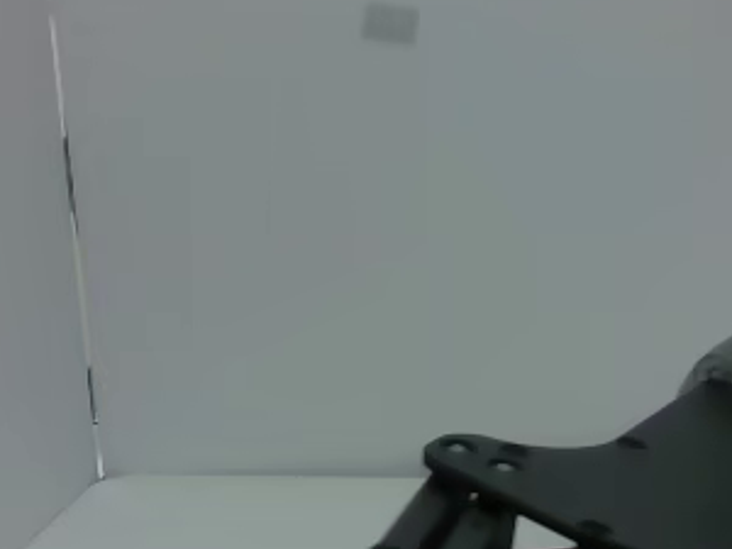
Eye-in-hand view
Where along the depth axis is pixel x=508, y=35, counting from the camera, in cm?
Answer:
84 cm.
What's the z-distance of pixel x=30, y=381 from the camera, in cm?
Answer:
83 cm.
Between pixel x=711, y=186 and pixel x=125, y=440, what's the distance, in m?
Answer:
0.38 m.
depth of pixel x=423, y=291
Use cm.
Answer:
88 cm.
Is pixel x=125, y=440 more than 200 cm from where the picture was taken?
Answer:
No.
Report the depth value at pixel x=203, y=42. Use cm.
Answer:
87 cm.
